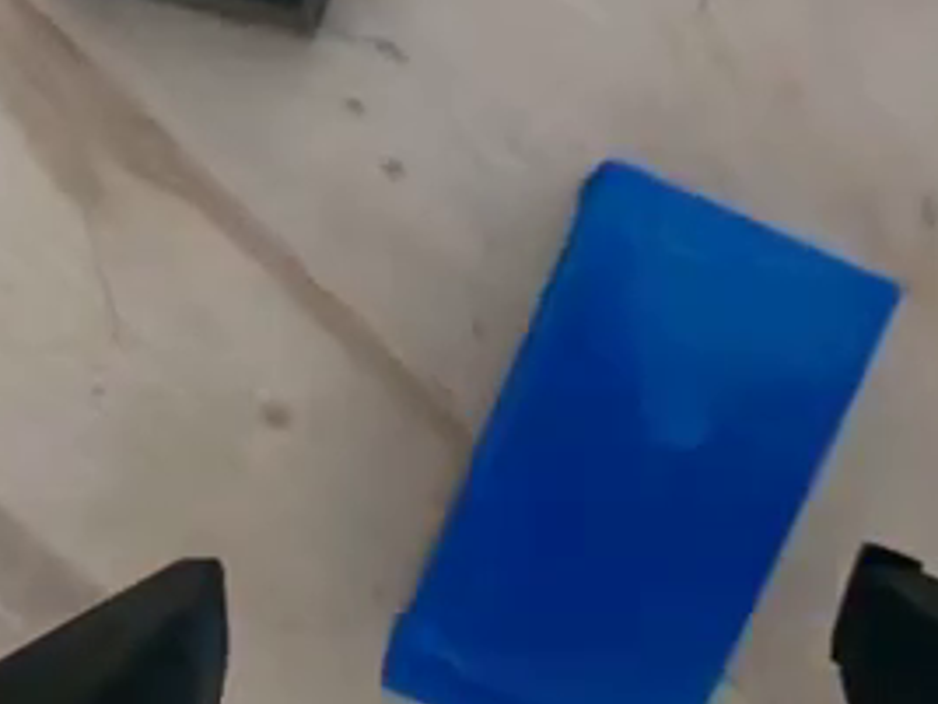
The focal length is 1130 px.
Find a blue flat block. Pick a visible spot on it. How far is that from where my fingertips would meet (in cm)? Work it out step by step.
Where the fingertips would meet: at (533, 603), depth ≈ 10.9 cm
Blue flat block: at (645, 478), depth ≈ 12.6 cm
Forward = object depth - fingertip depth = 12.6 - 10.9 = 1.7 cm
Right of the fingertips ≈ 1.4 cm
Down from the fingertips ≈ -1.1 cm
Straight-line distance = √(forward² + right² + down²) = √(1.7² + 1.4² + (-1.1)²) = 2.5 cm
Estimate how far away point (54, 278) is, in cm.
14.6
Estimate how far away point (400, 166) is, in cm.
14.2
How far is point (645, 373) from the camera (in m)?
0.12
